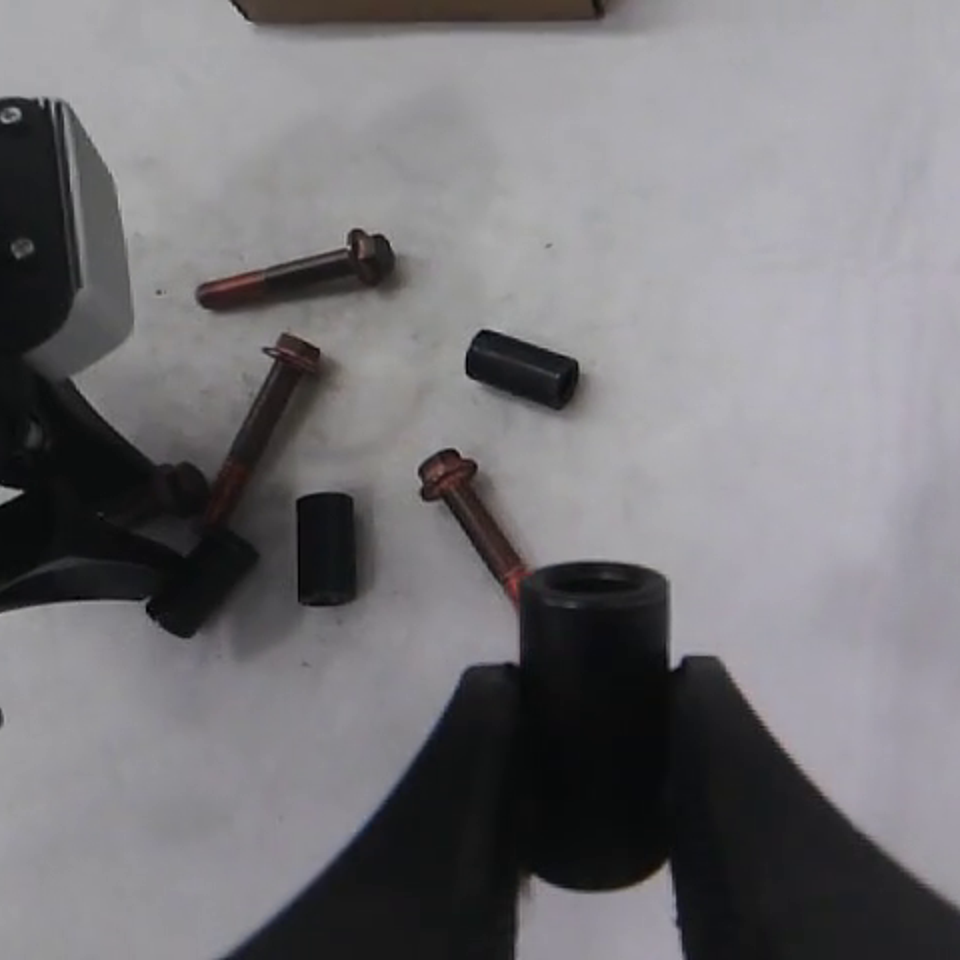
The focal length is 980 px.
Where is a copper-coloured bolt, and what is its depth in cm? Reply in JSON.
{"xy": [297, 359], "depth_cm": 33.0}
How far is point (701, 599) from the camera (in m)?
0.29
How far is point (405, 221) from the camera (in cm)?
35.1
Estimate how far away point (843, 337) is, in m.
0.31
